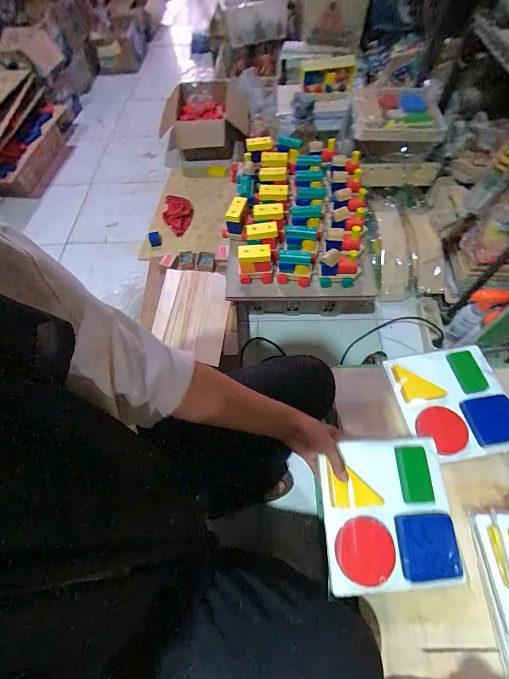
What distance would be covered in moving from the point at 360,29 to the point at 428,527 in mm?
1890

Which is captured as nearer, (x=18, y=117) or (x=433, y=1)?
(x=433, y=1)

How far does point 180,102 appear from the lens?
5.576 feet

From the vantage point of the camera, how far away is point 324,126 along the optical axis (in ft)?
4.63

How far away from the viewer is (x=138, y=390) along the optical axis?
310 millimetres

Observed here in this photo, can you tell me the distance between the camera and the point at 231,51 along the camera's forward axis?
1.95 m

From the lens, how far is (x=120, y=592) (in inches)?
15.76

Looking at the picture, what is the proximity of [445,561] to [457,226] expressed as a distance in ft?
3.05

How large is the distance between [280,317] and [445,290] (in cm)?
55.7

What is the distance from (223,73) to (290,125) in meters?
0.92

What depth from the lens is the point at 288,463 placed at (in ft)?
2.72

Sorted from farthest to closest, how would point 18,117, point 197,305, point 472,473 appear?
point 18,117 → point 197,305 → point 472,473

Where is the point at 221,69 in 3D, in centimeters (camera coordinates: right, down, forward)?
(-20.9, -172.9, 201.5)

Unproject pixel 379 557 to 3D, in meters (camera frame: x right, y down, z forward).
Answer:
(0.183, 0.318, 0.460)

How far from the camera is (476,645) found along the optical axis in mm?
438

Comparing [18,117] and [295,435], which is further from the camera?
[18,117]

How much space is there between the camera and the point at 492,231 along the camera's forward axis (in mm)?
877

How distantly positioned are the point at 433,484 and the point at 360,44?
6.146ft

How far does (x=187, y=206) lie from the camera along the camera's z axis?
132.9 cm

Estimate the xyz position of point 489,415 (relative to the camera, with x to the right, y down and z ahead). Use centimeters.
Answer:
(43.3, 14.1, 58.0)

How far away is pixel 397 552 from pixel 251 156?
115.0cm

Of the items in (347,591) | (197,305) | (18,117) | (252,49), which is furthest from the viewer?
(252,49)

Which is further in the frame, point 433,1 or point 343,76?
point 343,76
